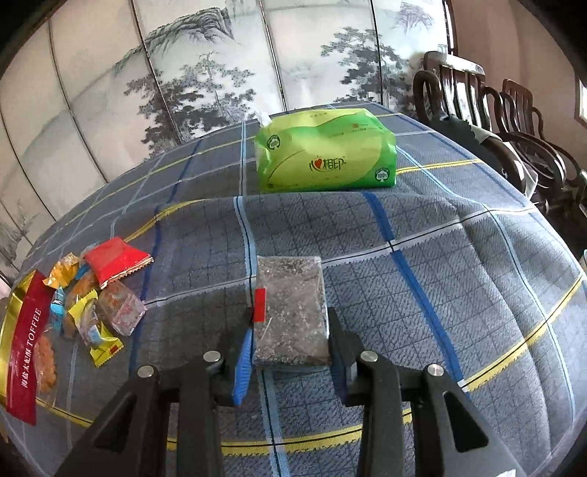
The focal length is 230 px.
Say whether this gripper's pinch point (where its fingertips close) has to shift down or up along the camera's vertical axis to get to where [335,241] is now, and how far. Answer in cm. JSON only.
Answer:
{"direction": "up", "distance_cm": 4.6}

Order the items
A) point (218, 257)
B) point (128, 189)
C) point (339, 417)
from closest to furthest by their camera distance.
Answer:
1. point (339, 417)
2. point (218, 257)
3. point (128, 189)

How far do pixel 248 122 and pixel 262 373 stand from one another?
20.14 inches

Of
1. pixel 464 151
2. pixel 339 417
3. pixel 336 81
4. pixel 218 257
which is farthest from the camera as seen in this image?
pixel 336 81

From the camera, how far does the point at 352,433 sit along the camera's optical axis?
83mm

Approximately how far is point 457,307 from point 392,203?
9.0 cm

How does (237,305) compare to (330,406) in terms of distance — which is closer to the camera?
(330,406)

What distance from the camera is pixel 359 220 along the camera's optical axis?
16.0 cm

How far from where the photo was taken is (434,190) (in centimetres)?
18.8

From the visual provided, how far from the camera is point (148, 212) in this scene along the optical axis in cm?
23.7

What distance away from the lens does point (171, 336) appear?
135 mm

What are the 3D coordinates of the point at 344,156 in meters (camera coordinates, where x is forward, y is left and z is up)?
(0.179, -0.047, 0.085)

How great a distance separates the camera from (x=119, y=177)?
1.463 ft

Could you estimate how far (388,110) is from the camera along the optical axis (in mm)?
388

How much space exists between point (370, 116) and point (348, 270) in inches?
6.22

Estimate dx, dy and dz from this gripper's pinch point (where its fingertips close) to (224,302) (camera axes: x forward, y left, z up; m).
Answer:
(0.018, 0.046, 0.004)

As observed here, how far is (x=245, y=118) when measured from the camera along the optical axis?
0.850 m

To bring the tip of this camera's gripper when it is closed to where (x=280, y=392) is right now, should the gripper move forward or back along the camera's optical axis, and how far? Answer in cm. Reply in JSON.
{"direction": "back", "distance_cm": 2.5}

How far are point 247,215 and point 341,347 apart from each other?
0.135 metres

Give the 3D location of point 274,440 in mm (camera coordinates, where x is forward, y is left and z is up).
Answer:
(87, 8, -95)

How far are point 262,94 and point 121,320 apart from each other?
0.990m

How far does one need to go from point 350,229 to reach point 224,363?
0.125 m

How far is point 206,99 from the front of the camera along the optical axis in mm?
726

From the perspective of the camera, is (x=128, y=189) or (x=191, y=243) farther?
(x=128, y=189)

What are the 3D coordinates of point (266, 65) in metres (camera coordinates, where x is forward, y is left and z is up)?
(0.698, 0.098, 0.789)

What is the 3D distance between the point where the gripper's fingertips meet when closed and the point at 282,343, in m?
0.039
